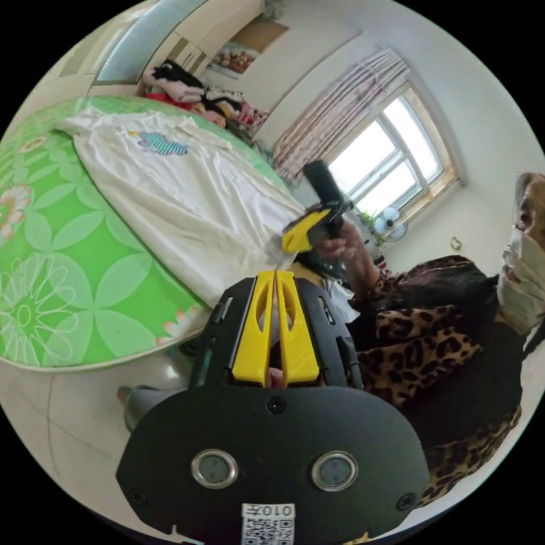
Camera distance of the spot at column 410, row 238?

approximately 7.3 feet

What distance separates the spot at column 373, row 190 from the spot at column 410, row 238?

approximately 3.3 feet

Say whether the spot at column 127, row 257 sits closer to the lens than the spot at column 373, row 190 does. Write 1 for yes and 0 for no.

1

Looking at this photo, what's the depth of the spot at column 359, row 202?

approximately 7.6 feet

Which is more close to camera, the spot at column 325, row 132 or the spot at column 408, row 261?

the spot at column 325, row 132

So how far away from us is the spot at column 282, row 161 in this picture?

approximately 5.3 feet

